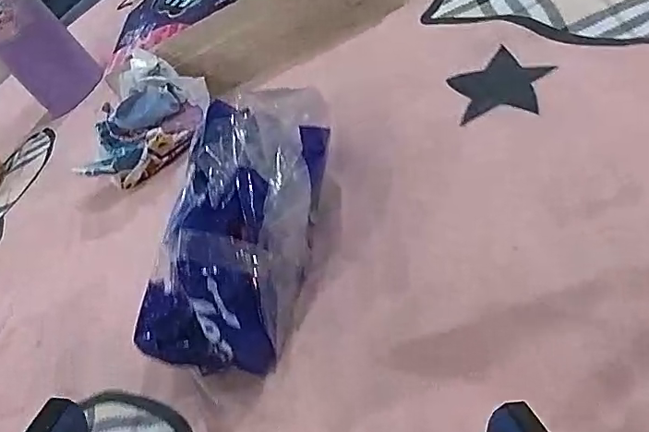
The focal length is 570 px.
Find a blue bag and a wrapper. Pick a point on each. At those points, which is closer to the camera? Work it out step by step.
Blue bag: at (237, 230), depth ≈ 17.7 cm
Wrapper: at (140, 126), depth ≈ 28.5 cm
Depths: 17.7 < 28.5
Closer to the camera: blue bag
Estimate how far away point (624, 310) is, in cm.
13.1
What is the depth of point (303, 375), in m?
0.176
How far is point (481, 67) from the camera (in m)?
0.217
